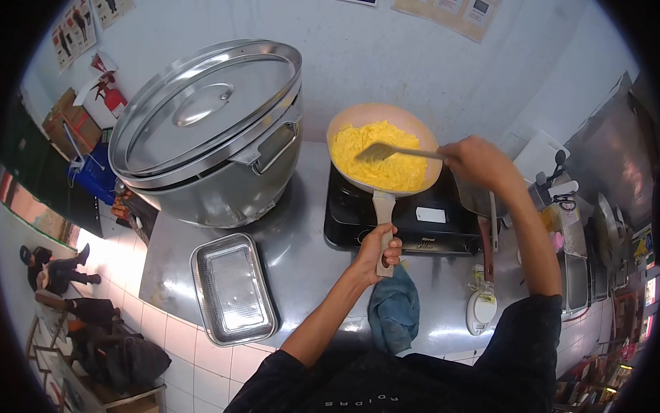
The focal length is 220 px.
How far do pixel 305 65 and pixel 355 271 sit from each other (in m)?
0.731

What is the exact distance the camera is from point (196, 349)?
110.7 centimetres

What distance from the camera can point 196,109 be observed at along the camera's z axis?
0.379 m

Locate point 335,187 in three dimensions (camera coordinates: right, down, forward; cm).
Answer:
(1.4, -5.3, 60.6)

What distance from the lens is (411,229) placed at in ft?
1.902

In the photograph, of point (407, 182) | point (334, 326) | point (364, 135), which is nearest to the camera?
point (334, 326)

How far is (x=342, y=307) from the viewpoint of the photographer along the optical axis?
352mm

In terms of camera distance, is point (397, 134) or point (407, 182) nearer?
point (407, 182)

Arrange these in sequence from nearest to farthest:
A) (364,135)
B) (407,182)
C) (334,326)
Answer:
1. (334,326)
2. (407,182)
3. (364,135)

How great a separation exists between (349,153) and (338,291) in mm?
362

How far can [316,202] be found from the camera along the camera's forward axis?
1032 millimetres

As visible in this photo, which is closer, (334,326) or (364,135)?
(334,326)

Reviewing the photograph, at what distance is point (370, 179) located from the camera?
1.655 feet

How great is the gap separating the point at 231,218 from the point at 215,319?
30.1 cm

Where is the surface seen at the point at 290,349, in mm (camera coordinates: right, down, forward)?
(-69, 243, 316)

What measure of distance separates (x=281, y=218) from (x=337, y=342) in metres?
0.466

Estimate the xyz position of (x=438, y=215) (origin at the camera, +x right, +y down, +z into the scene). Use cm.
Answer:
(31.3, 2.5, 58.1)

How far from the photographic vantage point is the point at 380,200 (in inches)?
18.40

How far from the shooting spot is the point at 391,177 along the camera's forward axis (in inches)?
20.54

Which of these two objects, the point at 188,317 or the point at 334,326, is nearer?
the point at 334,326

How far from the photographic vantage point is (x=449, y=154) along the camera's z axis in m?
0.313

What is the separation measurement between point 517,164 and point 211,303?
124.4 centimetres

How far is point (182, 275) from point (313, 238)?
0.682 meters
